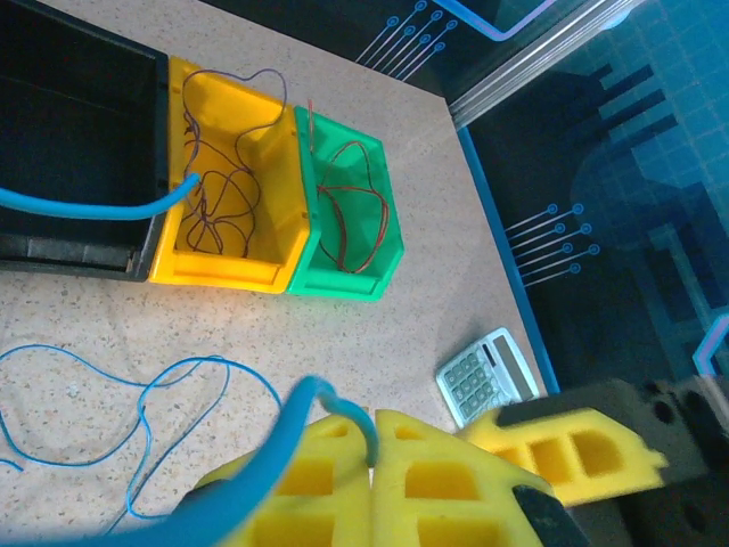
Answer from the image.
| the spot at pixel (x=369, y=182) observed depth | 20.0 inches. |
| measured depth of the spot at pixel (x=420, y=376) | 21.1 inches. |
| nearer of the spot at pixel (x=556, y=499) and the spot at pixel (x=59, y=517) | The spot at pixel (x=556, y=499). |
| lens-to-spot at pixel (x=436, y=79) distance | 30.7 inches. |
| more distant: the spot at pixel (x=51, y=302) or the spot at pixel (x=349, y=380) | The spot at pixel (x=349, y=380). |
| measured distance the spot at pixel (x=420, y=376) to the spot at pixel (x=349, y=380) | 4.4 inches. |
